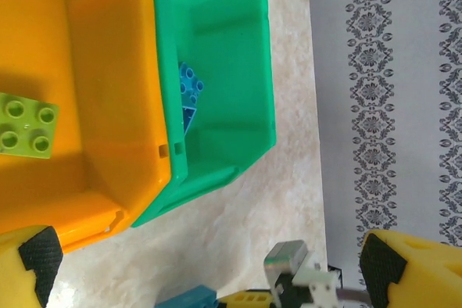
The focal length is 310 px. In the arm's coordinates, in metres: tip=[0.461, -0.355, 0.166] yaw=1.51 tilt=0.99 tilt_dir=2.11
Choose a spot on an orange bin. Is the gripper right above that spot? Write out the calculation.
Orange bin: at (102, 59)
Spot straight below the gripper: (23, 192)
Error right in the image ≈ 0.026 m
Error up in the image ≈ 0.080 m
Image right, in the arm's axes = (cos(yaw), sin(yaw)) = (cos(1.51), sin(1.51)) = (0.061, 0.998)
Image up, in the arm's axes = (-sin(yaw), cos(yaw)) = (-0.998, 0.061)
Move = error right * image right + error up * image up = 0.026 * (0.061, 0.998) + 0.080 * (-0.998, 0.061) = (-0.078, 0.031) m
Target = tip + move = (0.461, -0.355) + (-0.078, 0.031) = (0.383, -0.324) m
Length of the move = sqrt((-0.078)^2 + 0.031^2) = 0.084 m
Lined up (within 0.02 m)? 0.084 >= 0.02, so no
